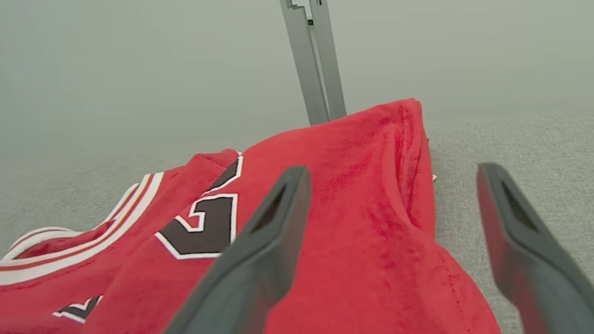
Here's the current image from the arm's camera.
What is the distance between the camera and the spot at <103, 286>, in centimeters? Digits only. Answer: 31.3
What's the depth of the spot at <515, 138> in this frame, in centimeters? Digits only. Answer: 38.5
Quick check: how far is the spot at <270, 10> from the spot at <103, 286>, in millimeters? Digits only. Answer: 557
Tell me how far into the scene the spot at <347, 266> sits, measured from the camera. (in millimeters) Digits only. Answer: 256
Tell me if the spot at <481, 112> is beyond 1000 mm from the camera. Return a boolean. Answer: False
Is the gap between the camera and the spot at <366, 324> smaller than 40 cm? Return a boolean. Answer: True
